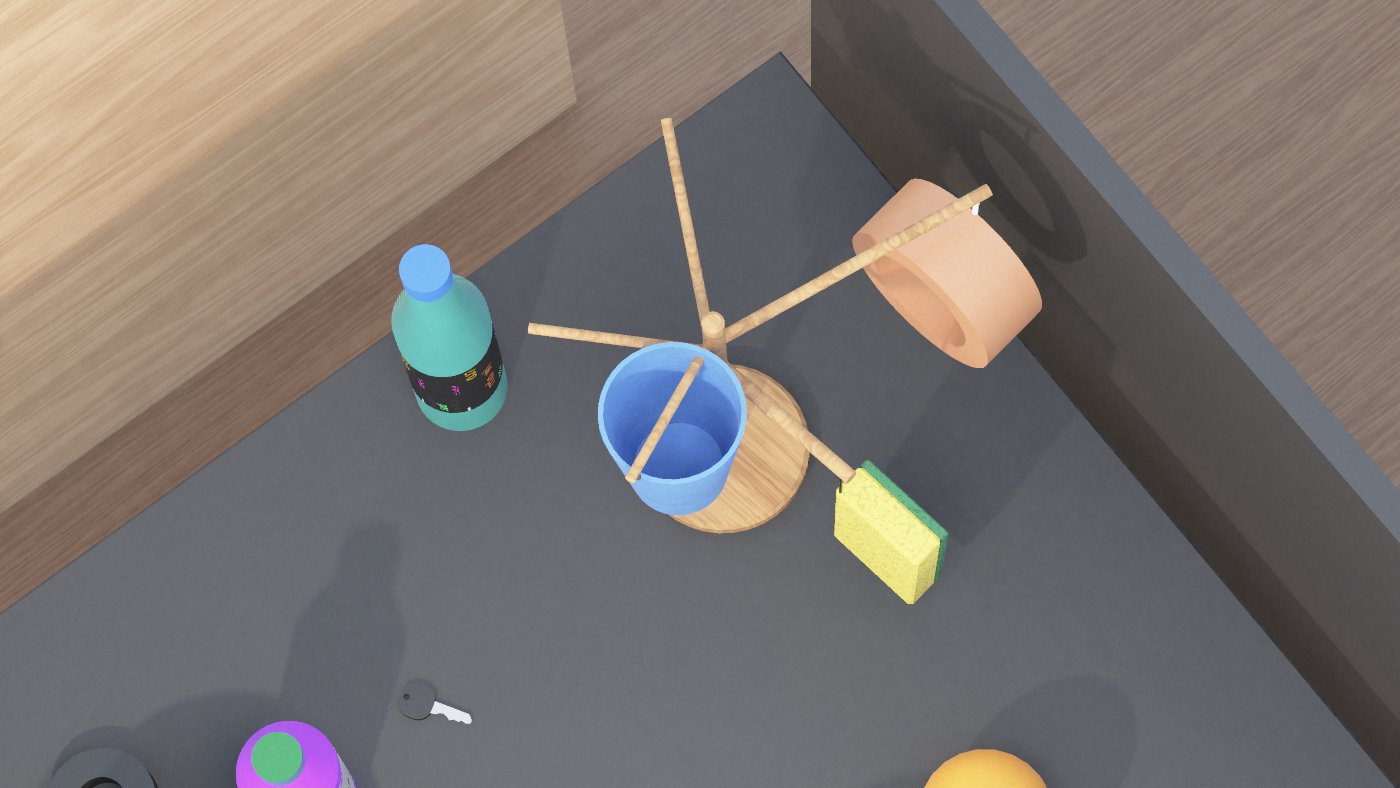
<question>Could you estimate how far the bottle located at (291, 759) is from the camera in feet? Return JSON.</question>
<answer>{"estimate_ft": 6.8}</answer>
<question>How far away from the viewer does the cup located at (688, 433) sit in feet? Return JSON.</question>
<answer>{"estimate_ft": 7.0}</answer>
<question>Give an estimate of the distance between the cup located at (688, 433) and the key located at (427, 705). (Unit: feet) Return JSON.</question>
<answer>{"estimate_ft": 0.9}</answer>
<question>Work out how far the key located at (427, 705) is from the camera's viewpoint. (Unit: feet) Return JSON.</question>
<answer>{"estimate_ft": 7.3}</answer>
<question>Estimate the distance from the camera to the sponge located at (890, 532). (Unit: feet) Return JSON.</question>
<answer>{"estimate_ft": 6.9}</answer>
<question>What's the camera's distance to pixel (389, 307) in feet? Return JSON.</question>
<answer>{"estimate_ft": 10.1}</answer>
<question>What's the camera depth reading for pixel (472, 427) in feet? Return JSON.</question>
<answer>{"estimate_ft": 7.5}</answer>
